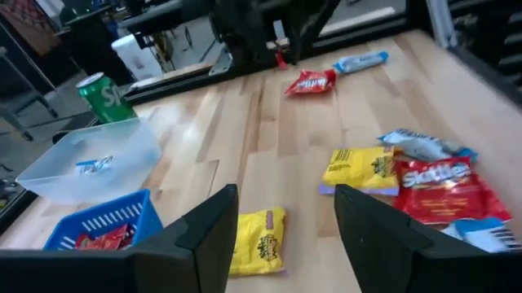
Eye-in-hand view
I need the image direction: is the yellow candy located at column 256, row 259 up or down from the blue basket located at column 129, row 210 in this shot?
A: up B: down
B
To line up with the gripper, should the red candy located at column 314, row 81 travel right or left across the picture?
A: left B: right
A
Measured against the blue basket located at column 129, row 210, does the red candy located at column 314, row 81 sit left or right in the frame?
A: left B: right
B
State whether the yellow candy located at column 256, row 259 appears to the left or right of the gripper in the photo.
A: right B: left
B
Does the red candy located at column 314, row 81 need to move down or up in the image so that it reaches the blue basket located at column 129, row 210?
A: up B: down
B
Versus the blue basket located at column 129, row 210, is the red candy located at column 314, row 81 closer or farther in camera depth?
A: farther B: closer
A
